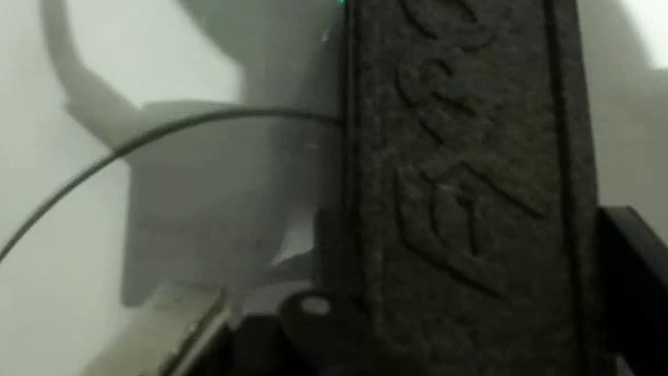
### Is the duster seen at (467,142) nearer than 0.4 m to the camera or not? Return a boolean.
True

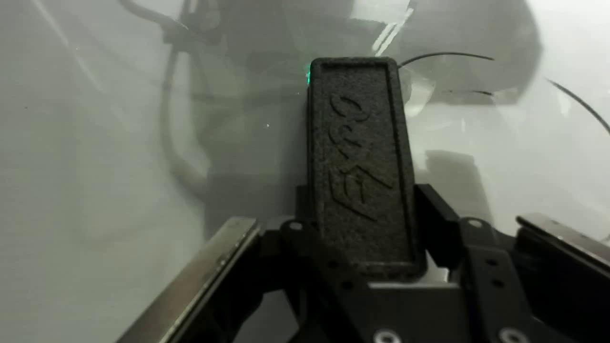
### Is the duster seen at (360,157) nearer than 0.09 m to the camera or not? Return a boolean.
False

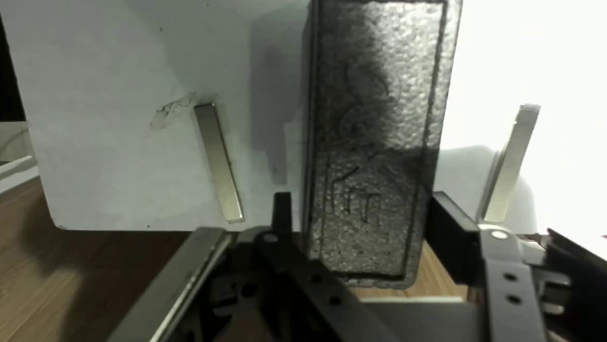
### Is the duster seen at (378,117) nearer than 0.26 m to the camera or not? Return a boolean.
True

